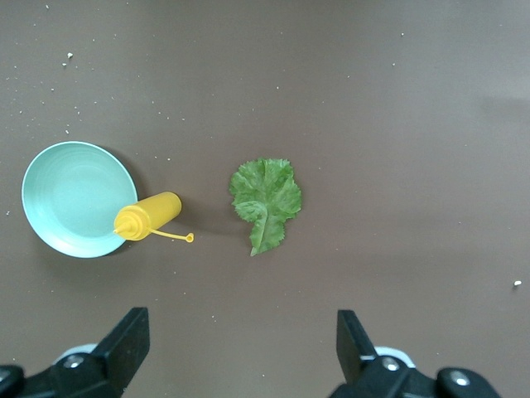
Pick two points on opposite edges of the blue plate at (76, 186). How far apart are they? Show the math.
Real span ≈ 19.6 cm
Edges: (61, 251), (94, 145)
Span in pixels = √((94 - 61)² + (251 - 145)²) = 111 px
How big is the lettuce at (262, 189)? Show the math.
Real span ≈ 14.3 cm
Edges: (252, 161), (282, 239)
Span in pixels = √((282 - 252)² + (239 - 161)²) = 84 px
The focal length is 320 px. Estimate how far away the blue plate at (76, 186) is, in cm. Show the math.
Distance = focal length · real span / span in pixels = 320 · 19.6 / 111 = 56.5 cm
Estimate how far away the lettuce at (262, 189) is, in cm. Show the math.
Distance = focal length · real span / span in pixels = 320 · 14.3 / 84 = 54.5 cm
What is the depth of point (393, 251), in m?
0.558
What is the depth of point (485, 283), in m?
0.563
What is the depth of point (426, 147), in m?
0.526
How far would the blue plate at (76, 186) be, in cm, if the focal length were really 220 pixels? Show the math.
Distance = focal length · real span / span in pixels = 220 · 19.6 / 111 = 38.8 cm
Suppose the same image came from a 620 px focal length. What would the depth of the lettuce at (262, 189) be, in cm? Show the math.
Distance = focal length · real span / span in pixels = 620 · 14.3 / 84 = 105.5 cm
